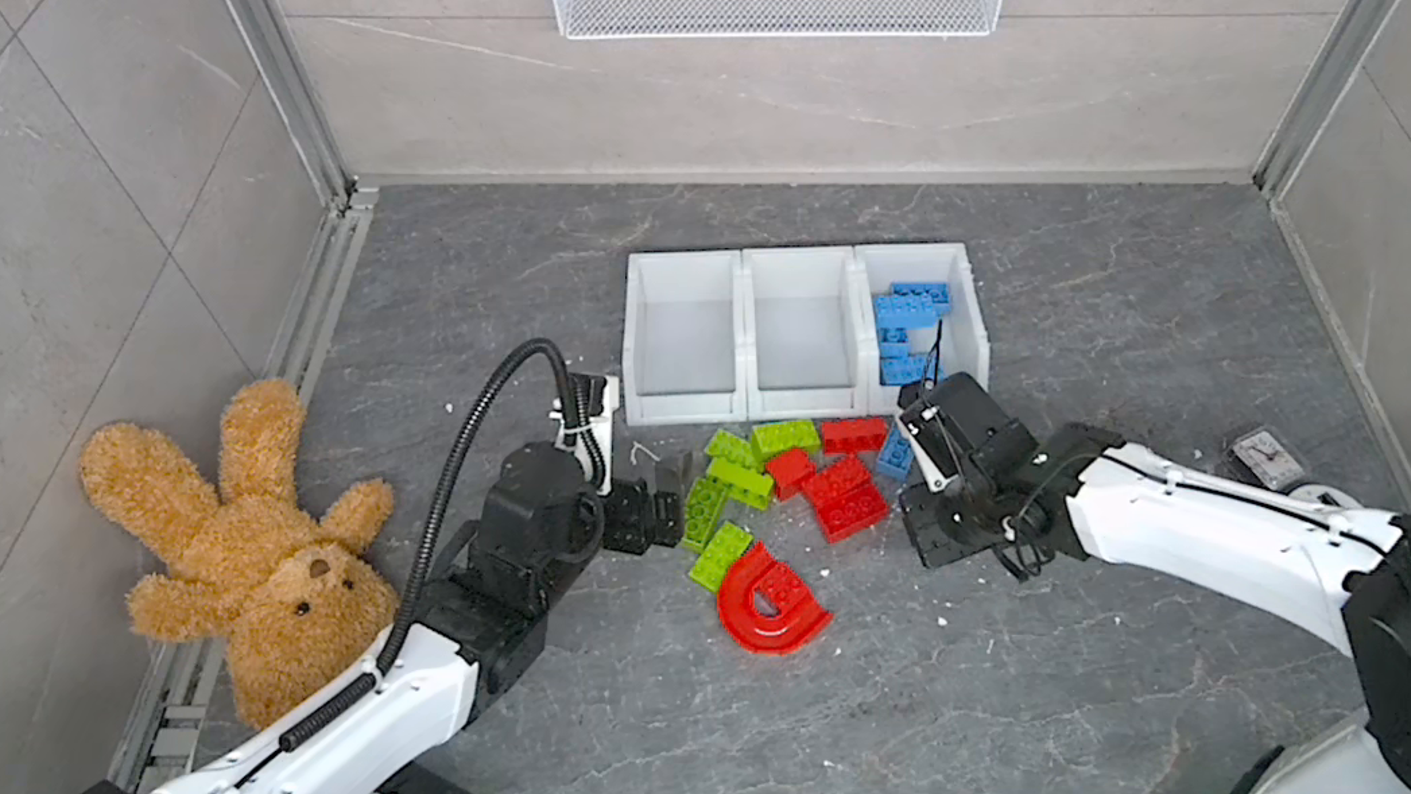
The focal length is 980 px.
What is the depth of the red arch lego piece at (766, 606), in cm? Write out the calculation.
Edge pixels: (727, 567), (805, 645)
Actual size ≈ 9.7 cm
Size in pixels = √((805 - 727)² + (645 - 567)²) = 110 px
Distance = focal length · actual size / size in pixels = 980 · 9.7 / 110 = 86.4 cm
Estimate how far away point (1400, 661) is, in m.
0.441
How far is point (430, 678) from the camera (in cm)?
56.9
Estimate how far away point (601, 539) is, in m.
0.747
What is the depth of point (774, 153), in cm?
123.7
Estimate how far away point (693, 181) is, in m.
1.240
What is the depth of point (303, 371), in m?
1.079
